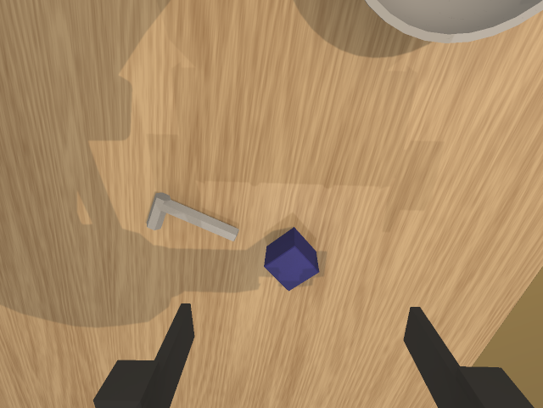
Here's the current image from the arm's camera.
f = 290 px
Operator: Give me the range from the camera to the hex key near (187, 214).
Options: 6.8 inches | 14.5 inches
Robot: 6.8 inches
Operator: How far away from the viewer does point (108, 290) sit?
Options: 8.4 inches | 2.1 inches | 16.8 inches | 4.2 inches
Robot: 8.4 inches
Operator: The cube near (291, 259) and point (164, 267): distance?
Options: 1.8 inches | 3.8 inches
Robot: 3.8 inches
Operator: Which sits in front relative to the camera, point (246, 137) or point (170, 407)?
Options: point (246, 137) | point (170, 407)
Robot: point (246, 137)
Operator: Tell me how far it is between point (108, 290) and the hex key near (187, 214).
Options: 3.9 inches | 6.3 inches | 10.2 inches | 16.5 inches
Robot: 3.9 inches
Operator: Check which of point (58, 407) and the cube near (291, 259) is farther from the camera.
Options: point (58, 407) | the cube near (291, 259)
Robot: point (58, 407)
